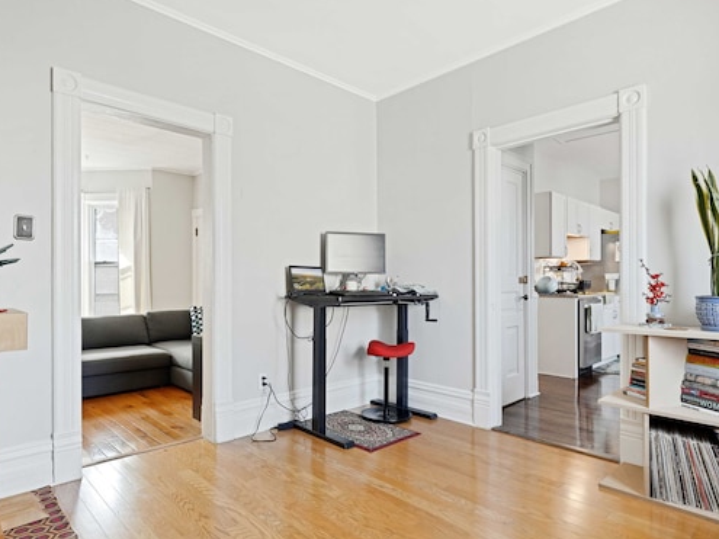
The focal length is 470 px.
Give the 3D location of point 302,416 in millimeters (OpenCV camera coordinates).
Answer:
(-455, 1169, 3697)

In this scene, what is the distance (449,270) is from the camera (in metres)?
3.87

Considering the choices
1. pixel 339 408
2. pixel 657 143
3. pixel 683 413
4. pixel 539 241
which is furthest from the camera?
pixel 539 241

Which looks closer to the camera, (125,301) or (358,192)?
(358,192)

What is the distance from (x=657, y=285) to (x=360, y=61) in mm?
2622

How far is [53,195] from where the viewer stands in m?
2.53

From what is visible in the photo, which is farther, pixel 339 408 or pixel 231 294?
pixel 339 408

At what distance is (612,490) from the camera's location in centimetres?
254

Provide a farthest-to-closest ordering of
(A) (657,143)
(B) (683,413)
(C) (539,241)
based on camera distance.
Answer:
(C) (539,241)
(A) (657,143)
(B) (683,413)

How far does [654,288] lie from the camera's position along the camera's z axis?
2.64 meters

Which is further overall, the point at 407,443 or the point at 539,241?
the point at 539,241

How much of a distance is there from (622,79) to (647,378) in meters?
1.80

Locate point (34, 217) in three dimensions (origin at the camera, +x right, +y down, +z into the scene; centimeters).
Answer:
(-176, -28, 246)

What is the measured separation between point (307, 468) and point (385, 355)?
1.05m

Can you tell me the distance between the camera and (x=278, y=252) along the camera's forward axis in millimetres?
3604

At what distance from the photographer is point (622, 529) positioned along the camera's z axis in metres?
2.16

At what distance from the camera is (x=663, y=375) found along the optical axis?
8.36 feet

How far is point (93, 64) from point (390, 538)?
9.77 ft

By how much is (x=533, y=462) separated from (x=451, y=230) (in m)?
1.80

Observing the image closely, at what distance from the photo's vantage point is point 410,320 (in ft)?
13.6

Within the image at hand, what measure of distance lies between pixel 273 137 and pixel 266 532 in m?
2.70

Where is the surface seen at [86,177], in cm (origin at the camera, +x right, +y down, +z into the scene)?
(-367, -123, 615)

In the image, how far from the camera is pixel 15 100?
7.91 feet
